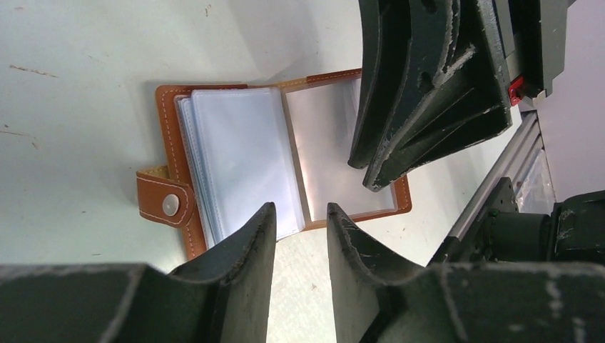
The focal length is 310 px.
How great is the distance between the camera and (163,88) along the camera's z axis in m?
0.16

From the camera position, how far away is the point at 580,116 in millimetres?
528

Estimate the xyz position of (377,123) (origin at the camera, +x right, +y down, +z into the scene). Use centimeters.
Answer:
(4.2, -2.8, 17.4)

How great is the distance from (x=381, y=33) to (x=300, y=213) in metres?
0.12

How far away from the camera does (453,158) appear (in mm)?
367

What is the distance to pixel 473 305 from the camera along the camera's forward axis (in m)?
0.03

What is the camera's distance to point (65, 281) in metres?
0.03

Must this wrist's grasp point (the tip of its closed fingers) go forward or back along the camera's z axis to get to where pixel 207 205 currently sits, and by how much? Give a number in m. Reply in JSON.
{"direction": "forward", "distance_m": 0.020}

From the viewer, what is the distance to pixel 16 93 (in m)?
0.13

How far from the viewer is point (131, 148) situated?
6.16 inches

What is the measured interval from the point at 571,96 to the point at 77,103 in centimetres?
68.9

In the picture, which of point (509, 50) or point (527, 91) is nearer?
point (509, 50)

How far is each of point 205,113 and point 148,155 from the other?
37 millimetres

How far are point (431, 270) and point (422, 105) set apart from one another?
4.37 inches

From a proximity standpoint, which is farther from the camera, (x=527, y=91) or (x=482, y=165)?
(x=482, y=165)

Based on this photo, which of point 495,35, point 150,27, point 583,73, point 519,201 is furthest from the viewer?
point 583,73

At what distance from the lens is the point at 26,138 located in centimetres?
13.1

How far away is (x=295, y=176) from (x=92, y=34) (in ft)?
0.45

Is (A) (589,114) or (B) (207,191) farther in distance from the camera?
(A) (589,114)

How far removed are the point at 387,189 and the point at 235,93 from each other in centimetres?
11.7

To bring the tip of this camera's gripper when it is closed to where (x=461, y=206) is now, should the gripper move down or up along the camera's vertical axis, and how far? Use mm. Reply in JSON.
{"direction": "down", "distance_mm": 24}

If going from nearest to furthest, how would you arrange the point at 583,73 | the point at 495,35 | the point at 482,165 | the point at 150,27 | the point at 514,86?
the point at 495,35
the point at 514,86
the point at 150,27
the point at 482,165
the point at 583,73

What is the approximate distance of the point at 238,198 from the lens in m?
0.18

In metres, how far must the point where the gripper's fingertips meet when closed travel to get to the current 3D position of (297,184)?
0.07

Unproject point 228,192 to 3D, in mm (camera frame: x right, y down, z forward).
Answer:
(-44, 12, 179)

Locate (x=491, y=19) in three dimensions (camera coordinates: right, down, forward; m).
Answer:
(0.063, -0.051, 0.101)

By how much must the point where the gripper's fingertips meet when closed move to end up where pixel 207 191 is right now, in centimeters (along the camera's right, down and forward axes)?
(-5.2, -0.7, 2.1)
